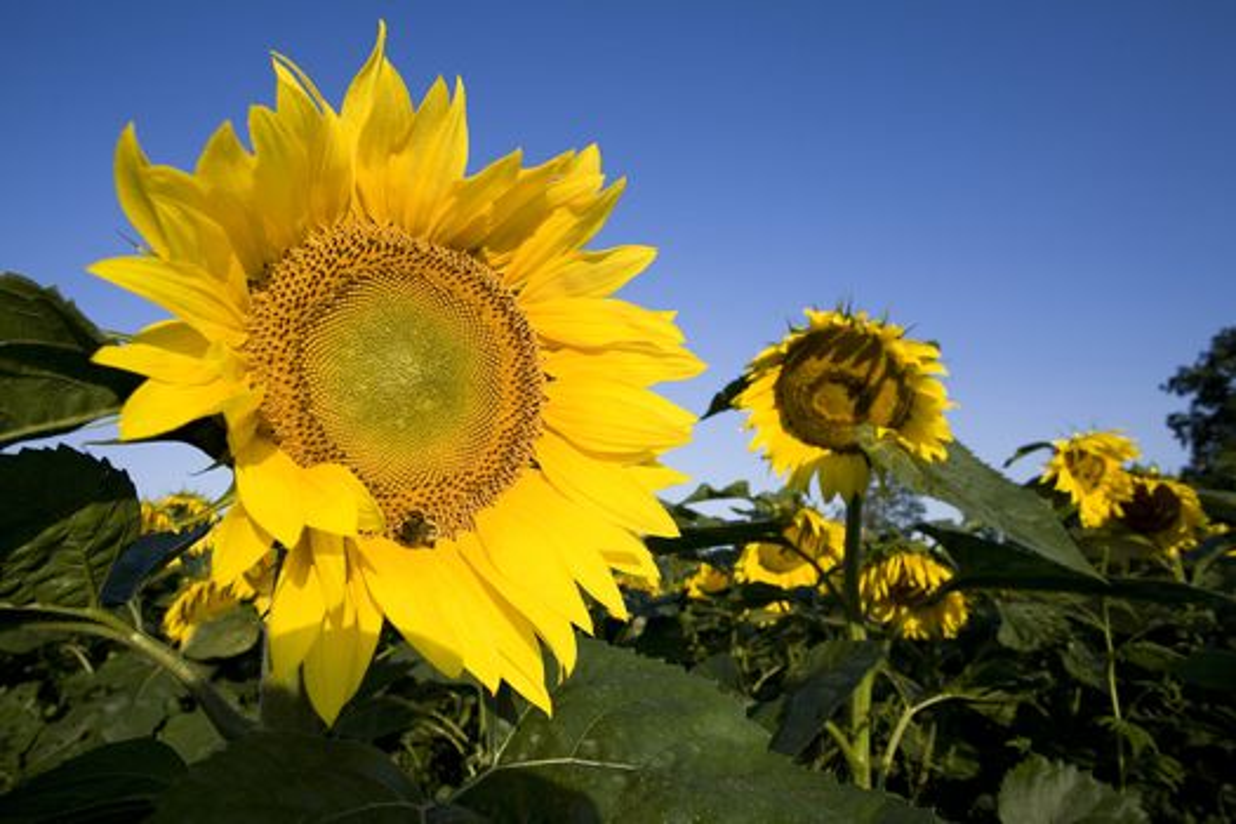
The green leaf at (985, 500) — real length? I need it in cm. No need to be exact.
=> 31 cm
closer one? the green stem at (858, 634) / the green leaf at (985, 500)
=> the green leaf
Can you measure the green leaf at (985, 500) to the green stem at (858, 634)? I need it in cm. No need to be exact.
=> 36 cm
